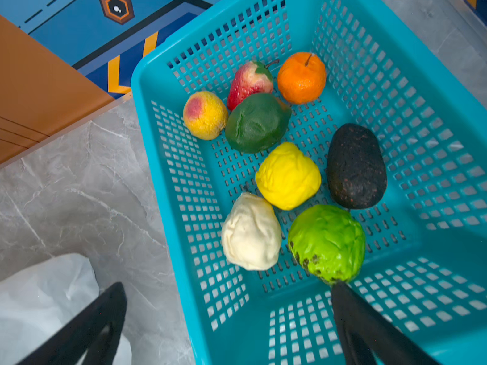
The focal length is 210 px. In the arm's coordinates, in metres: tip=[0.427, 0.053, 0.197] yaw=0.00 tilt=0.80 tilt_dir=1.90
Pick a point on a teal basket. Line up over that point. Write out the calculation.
Teal basket: pixel (151, 153)
Going straight down, the gripper lands at: (272, 264)
Error right in the image: about -0.119 m
Error up in the image: about 0.108 m
Image right, in the arm's axes = (cos(yaw), sin(yaw)) = (cos(0.00), sin(0.00)) = (1.000, 0.000)
Image up, in the arm's axes = (-sin(yaw), cos(yaw)) = (0.000, 1.000)
Move = error right * image right + error up * image up = -0.119 * (1.000, 0.000) + 0.108 * (0.000, 1.000) = (-0.119, 0.108) m
Target = tip + move = (0.427, 0.053) + (-0.119, 0.108) = (0.308, 0.161) m
Length of the move = sqrt((-0.119)^2 + 0.108^2) = 0.161 m
Already lined up (within 0.02 m)? 0.161 >= 0.02, so no
